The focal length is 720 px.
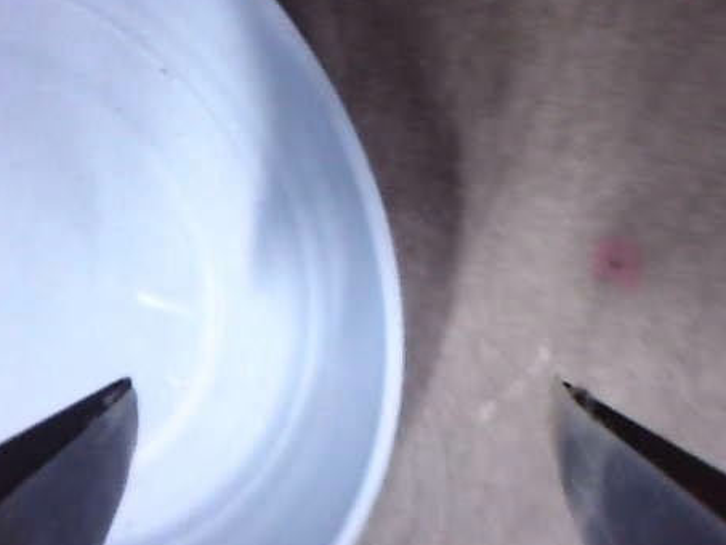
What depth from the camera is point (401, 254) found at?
164 mm

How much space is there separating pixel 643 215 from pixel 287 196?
78 millimetres

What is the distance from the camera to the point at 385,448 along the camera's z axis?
158 mm

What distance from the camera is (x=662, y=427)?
0.556 feet

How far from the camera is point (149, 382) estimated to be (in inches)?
7.12

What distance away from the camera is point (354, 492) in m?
0.165

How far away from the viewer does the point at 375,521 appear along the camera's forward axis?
0.611 ft

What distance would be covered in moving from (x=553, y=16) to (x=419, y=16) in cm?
2.7

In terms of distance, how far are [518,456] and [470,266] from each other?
49 mm

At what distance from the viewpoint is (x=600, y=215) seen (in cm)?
15.6

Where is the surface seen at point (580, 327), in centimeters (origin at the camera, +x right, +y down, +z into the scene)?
(4.9, 1.3, 16.4)

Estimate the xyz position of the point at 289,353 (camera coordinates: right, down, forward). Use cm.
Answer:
(-1.8, 2.0, 17.4)

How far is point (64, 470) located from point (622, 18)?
0.424ft

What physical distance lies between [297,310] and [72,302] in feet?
0.183

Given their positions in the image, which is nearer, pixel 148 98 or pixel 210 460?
pixel 148 98

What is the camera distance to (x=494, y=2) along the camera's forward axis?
146 millimetres

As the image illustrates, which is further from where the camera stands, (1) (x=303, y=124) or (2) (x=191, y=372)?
(2) (x=191, y=372)

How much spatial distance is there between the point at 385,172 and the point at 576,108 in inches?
1.65

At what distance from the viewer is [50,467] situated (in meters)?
0.097

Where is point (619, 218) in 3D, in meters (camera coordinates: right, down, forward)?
(0.055, -0.012, 0.156)
